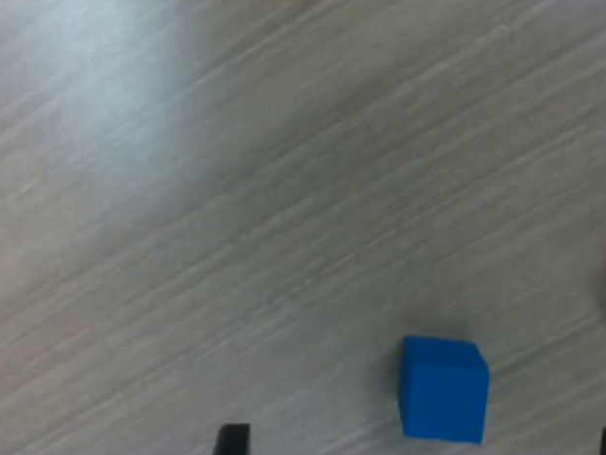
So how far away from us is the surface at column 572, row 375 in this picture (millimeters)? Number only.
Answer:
215
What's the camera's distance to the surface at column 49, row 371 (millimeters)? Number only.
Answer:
225
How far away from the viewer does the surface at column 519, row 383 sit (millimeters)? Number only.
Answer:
217
